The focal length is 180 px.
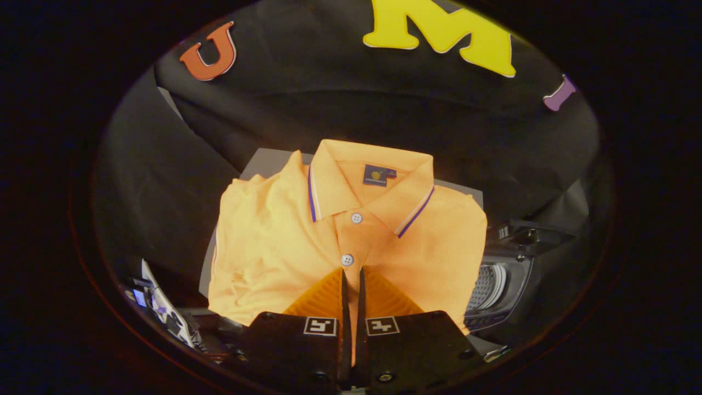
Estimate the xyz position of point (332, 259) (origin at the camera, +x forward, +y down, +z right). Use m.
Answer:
(0.157, 0.064, -0.022)

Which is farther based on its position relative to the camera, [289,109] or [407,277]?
[289,109]

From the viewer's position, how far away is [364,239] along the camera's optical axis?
0.545ft

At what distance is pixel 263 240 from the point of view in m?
0.17

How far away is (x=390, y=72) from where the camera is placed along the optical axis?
310 millimetres

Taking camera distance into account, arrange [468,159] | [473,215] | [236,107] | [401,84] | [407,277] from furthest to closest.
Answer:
[468,159] → [236,107] → [401,84] → [473,215] → [407,277]

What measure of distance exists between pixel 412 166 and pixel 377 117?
390 mm

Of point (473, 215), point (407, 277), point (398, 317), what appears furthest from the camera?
point (473, 215)

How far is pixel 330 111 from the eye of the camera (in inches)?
19.45

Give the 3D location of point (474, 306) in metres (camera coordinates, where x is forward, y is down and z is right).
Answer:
(0.411, 0.452, 0.438)

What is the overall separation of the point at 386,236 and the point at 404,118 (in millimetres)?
482

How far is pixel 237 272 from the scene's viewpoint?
15.4 centimetres

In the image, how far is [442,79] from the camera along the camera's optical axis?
0.30m

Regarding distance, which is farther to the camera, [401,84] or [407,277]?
[401,84]

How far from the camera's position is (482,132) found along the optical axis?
18.36 inches

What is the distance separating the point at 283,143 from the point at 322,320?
0.80 meters

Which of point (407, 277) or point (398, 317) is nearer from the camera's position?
point (398, 317)

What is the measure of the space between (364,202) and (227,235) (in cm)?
18.0

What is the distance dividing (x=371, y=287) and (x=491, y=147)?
2.468 ft

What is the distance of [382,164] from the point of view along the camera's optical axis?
21.4cm

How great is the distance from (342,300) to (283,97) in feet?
1.96

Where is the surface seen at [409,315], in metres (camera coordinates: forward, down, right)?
(0.064, 0.064, 0.026)

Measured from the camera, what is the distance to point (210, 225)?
644 millimetres
